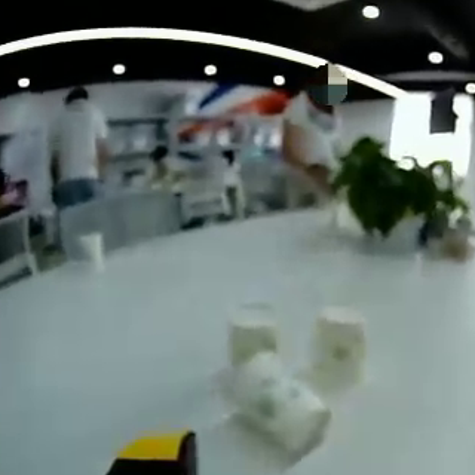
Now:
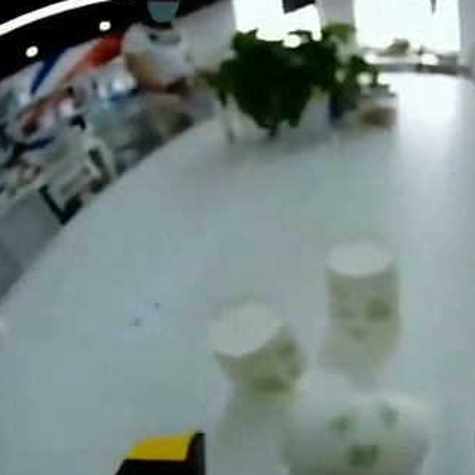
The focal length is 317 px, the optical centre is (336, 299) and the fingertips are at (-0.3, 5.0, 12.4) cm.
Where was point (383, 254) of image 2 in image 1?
[358, 319]
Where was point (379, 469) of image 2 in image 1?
[276, 426]
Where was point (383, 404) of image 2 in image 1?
[296, 387]
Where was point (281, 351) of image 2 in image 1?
[265, 342]
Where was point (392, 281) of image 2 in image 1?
[359, 337]
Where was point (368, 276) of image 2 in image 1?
[339, 324]
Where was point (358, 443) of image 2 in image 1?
[269, 396]
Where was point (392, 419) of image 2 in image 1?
[295, 396]
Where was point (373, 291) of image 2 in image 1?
[340, 337]
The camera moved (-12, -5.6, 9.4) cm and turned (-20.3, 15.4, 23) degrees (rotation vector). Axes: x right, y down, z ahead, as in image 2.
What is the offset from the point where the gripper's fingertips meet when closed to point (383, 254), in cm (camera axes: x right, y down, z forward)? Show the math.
In image 1: (358, 319)
Lens distortion: small
Corrected for the turn = (358, 319) rotated by (20.3, -15.4, -23) degrees = (255, 213)
Disparity in x = 255 - 383 = -128 px
Pixels from centre = 255 - 336 = -81 px
Depth = (focal length * move right - pixels from centre * move ahead) / disparity = (317 * (-12) - (-81) * 9.4) / (-128) = (-3804 - (-761.4)) / (-128) = -3042.6 / (-128) = 23.8 cm
Right of the camera = (x - centre x) * depth / focal length = (383 - 336) * 23.8 / 317 = 3.5 cm
Down from the camera = (y - centre y) * depth / focal length = (254 - 299) * 23.8 / 317 = -3.4 cm
Offset = (right, down, depth) - fingertips = (3.5, -3.4, 23.8) - (-0.3, 5.0, 12.4) = (3.8, -8.4, 11.4) cm
Between the fingers? no
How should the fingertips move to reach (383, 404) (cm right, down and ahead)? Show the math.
In image 1: (296, 387)
Lens distortion: small
Corrected for the turn = (296, 387) rotated by (20.3, -15.4, -23) degrees = (226, 303)
Disparity in x = 226 - 383 = -157 px
Pixels from centre = 226 - 336 = -110 px
Depth = (focal length * move right - pixels from centre * move ahead) / disparity = (317 * (-12) - (-110) * 9.4) / (-157) = (-3804 - (-1034)) / (-157) = -2770 / (-157) = 17.6 cm
Right of the camera: about 2.8 cm
Down from the camera: about 6.1 cm
Offset = (right, down, depth) - fingertips = (2.8, 6.1, 17.6) - (-0.3, 5.0, 12.4) = (3.1, 1.1, 5.2) cm
Between the fingers? no
